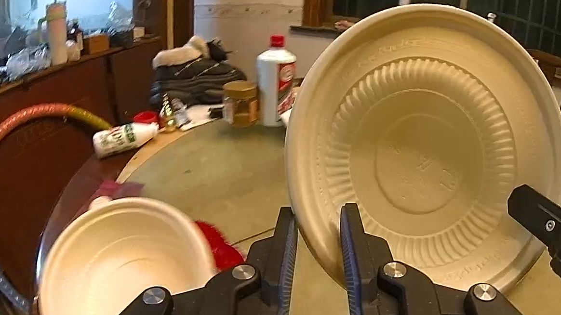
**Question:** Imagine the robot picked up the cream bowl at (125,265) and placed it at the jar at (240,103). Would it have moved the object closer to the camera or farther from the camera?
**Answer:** farther

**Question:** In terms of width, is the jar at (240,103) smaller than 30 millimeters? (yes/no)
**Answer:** no

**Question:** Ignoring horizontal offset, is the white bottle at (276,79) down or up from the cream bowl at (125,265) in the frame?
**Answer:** up

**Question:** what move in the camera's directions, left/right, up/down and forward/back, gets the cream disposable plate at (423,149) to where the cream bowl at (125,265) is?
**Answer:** left: 225 millimeters; down: 102 millimeters; forward: 37 millimeters

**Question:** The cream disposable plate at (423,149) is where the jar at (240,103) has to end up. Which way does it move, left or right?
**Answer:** right

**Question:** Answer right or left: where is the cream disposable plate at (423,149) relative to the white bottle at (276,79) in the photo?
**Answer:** right

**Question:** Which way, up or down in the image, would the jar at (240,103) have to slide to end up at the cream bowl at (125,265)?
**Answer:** down

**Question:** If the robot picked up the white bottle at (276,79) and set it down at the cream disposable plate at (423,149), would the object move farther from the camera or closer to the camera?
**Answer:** closer

